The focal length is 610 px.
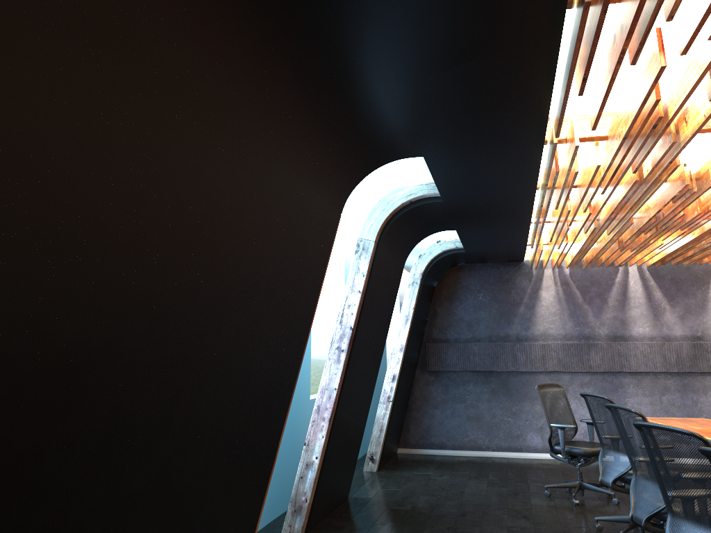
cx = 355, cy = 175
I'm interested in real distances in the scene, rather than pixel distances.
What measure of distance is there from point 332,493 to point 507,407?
454 cm

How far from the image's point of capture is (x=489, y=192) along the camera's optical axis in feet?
18.6

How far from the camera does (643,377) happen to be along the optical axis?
945 centimetres

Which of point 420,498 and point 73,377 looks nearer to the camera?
point 73,377

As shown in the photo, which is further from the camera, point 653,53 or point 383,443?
point 383,443

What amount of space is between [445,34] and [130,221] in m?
1.62

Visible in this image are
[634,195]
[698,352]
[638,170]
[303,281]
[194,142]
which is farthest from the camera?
[698,352]

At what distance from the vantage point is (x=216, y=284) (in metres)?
2.98

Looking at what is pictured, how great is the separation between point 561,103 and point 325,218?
1.80 m

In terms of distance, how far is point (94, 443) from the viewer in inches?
90.7

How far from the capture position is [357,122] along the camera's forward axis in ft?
12.5

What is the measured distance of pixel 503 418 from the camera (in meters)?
9.76

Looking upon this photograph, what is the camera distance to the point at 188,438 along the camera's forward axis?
9.86 feet

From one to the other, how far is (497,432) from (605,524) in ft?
12.8

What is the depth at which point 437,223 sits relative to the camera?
276 inches

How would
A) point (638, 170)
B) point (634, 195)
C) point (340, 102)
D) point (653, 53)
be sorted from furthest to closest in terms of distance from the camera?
1. point (634, 195)
2. point (638, 170)
3. point (340, 102)
4. point (653, 53)

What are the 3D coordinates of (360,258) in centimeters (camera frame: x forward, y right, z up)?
(593, 5, -81)

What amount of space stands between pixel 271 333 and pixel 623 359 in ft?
25.3

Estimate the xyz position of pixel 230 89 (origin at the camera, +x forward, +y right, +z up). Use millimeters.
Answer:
(2720, -557, 384)

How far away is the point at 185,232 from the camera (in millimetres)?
2620

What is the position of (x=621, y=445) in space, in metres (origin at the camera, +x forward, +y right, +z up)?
(5.57, 2.44, -2.47)

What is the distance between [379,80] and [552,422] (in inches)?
218

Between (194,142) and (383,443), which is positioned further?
(383,443)
